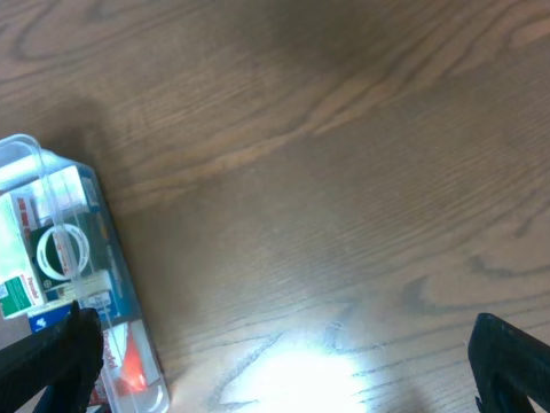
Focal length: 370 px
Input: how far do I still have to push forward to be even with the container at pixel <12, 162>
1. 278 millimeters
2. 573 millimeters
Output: 1. 278 millimeters
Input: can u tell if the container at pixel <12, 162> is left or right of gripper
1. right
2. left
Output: 2. left
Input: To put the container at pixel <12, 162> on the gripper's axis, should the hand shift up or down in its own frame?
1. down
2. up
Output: 1. down
